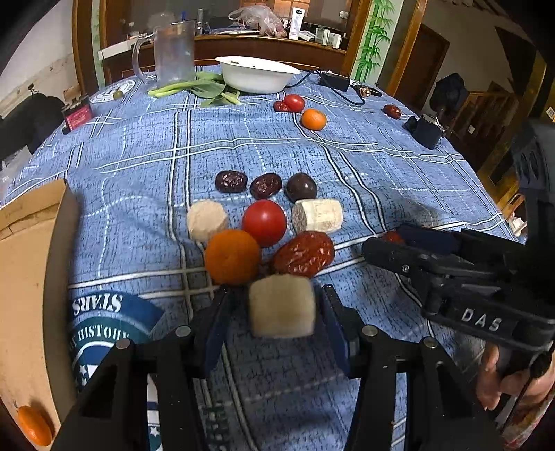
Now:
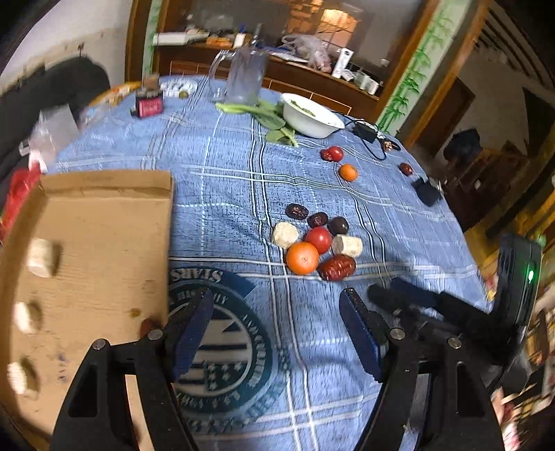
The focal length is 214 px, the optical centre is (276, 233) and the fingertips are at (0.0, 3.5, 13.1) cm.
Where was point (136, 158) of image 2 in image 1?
[51, 176]
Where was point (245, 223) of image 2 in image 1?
[146, 217]
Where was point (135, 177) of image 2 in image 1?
[37, 198]
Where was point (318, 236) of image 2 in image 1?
[260, 214]
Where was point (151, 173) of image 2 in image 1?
[49, 188]
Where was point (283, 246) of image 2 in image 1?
[203, 238]
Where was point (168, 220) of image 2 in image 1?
[64, 239]
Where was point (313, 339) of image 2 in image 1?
[268, 389]
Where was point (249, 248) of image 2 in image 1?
[157, 253]
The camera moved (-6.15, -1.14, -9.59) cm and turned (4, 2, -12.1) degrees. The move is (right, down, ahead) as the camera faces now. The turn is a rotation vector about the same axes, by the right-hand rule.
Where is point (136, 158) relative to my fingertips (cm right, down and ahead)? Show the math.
Match in image 1: (51, 176)
Lens distortion: too large to triangulate
Depth ≈ 23.5 cm
Right of the camera ≈ -19.4 cm
Down from the camera ≈ -10.3 cm
From the fingertips = (right, down, depth) − fingertips = (-19.4, -10.3, 23.5) − (0.0, 3.5, 13.1) = (-19.4, -13.8, 10.4) cm
Would closing now pinch that exact spot? no
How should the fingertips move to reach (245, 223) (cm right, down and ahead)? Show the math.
Match in image 1: (146, 217)
Lens distortion: too large to triangulate
Depth ≈ 22.8 cm
Right of the camera = (x − centre x) × depth / focal length = (245 − 276) × 22.8 / 214 = -3.3 cm
Down from the camera = (y − centre y) × depth / focal length = (223 − 233) × 22.8 / 214 = -1.1 cm
From the fingertips = (right, down, depth) − fingertips = (-3.3, -1.1, 22.8) − (0.0, 3.5, 13.1) = (-3.3, -4.6, 9.7) cm
Would closing now pinch that exact spot? no
